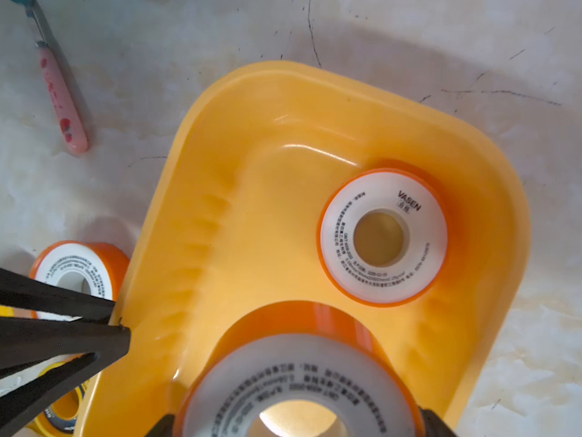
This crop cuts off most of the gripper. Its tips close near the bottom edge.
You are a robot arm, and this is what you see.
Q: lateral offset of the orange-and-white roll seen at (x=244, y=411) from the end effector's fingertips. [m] left by 0.013 meters
